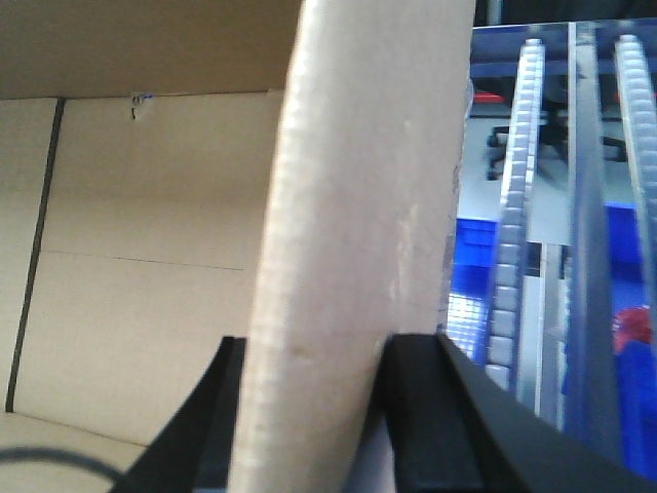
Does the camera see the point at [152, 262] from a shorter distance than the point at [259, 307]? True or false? false
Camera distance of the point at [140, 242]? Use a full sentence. The distance between the lens and the point at [140, 242] is 38.8 centimeters.
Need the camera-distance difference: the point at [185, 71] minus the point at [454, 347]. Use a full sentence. From the viewpoint, the point at [185, 71] is farther than the point at [454, 347] by approximately 24.5 centimeters.
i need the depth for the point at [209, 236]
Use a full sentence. Along the camera's viewing axis, the point at [209, 236] is 36.8 centimeters out.
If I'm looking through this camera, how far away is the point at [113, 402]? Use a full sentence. In camera coordinates, the point at [113, 402] has a depth of 36.8 centimeters.
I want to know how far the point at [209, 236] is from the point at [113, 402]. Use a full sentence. Going straight from the point at [209, 236] to the point at [113, 402] covers 13.6 centimeters.
